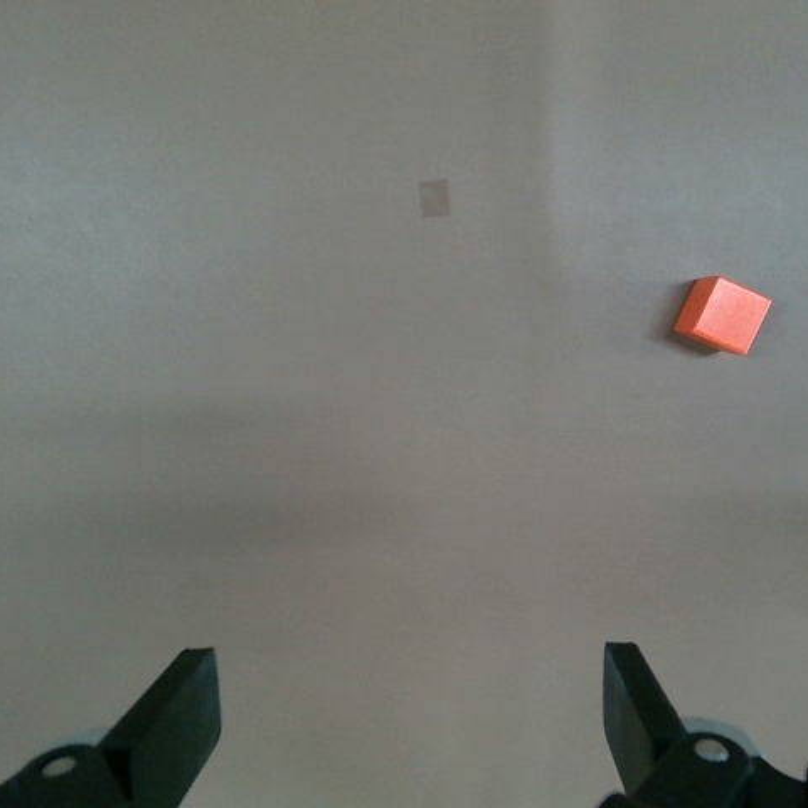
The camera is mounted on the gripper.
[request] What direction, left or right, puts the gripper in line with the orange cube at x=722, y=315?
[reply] Right.
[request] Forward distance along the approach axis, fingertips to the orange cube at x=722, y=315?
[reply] 14.4 inches.
